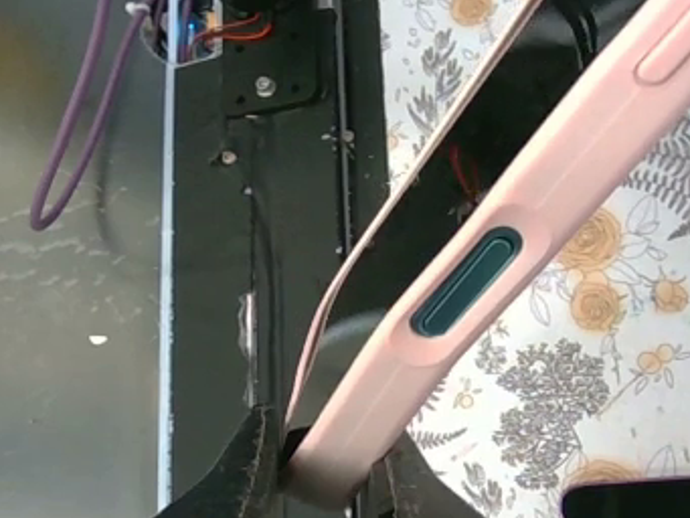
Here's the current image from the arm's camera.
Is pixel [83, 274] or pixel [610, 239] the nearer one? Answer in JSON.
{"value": "pixel [610, 239]"}
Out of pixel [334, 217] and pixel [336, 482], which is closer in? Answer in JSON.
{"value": "pixel [336, 482]"}
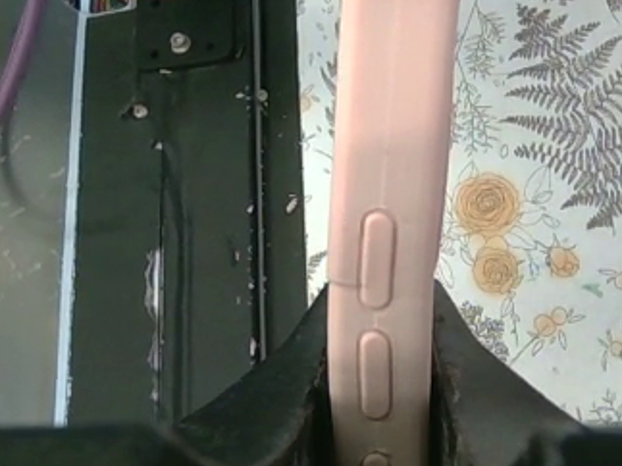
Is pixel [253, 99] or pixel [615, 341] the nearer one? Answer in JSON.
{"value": "pixel [615, 341]"}
